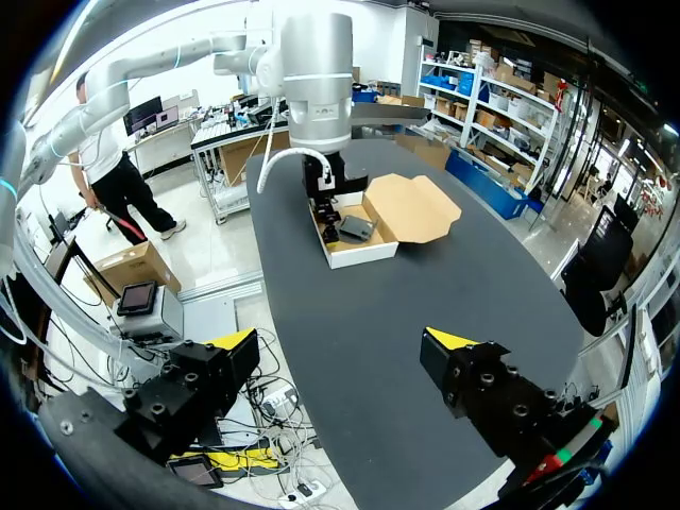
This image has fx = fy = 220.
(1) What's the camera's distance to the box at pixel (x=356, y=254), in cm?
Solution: 43.3 centimeters.
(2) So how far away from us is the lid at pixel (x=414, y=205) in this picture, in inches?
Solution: 19.4 inches.
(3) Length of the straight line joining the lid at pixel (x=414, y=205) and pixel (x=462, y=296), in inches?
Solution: 9.2 inches.
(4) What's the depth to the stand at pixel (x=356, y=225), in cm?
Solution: 50.5 centimeters.
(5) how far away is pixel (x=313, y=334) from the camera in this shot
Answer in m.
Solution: 0.345 meters.
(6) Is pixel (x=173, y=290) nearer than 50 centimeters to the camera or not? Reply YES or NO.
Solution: NO.
